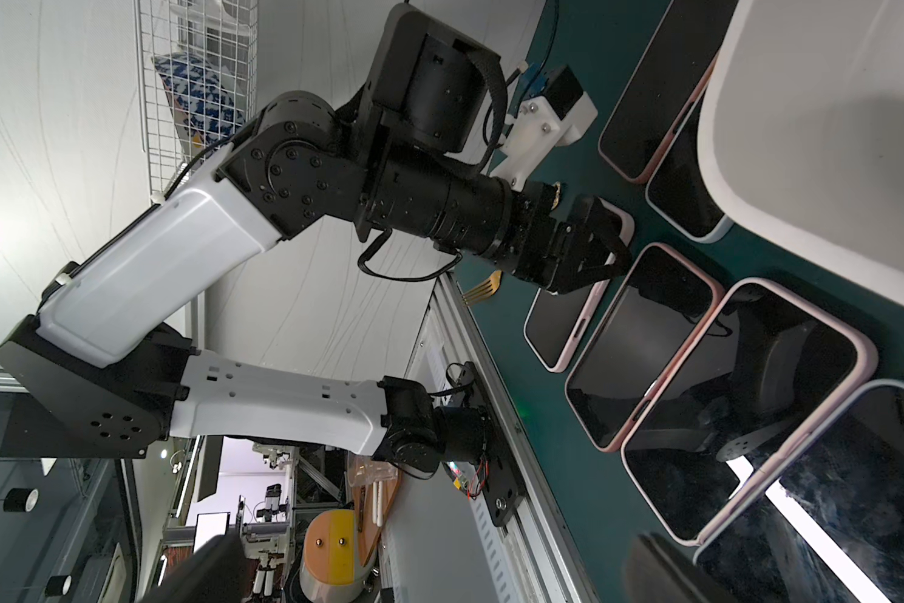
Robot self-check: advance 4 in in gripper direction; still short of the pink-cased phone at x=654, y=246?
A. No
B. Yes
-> B
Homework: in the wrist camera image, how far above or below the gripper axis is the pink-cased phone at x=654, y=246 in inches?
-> Up: 0.1 in
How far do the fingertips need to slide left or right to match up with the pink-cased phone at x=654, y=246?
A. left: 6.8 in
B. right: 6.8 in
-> B
